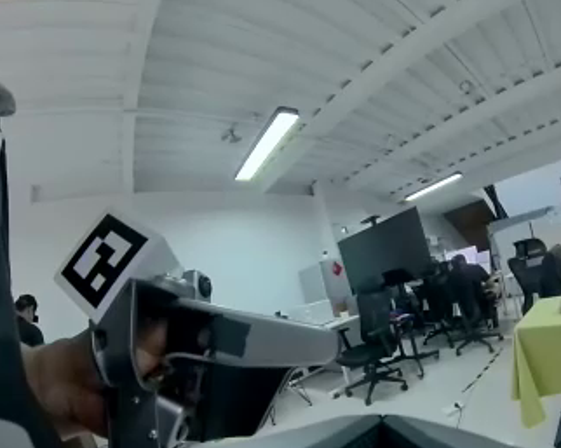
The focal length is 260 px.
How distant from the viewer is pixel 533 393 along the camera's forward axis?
0.596 meters

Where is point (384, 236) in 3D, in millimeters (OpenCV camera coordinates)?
(1064, 103, 2628)

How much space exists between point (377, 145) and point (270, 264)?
2.217 meters

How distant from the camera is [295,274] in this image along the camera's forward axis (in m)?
3.803

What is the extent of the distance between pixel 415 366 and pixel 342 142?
2952mm

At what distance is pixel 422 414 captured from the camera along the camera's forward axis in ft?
4.539

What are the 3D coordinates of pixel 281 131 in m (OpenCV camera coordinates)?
(-0.017, -0.781, 2.335)

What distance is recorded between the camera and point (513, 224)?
420.5 centimetres

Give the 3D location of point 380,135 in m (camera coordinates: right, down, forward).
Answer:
(1.238, -1.226, 3.338)

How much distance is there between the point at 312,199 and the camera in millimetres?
4486

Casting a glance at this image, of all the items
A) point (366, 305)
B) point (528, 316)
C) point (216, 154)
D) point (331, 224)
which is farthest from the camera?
point (331, 224)

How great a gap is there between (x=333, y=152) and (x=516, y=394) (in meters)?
3.491

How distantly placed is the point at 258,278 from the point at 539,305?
10.437ft

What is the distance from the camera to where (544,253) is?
143.2 cm

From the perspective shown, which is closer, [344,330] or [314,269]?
[344,330]

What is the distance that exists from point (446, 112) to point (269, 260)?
119.20 inches

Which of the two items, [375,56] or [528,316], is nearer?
[528,316]

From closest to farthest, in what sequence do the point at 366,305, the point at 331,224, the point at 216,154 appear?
the point at 366,305 → the point at 216,154 → the point at 331,224

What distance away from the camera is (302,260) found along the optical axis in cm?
394.3

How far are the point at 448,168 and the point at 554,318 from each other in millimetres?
4417

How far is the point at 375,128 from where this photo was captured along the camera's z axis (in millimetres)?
3164

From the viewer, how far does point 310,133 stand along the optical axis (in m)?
2.937

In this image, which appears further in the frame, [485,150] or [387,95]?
[485,150]
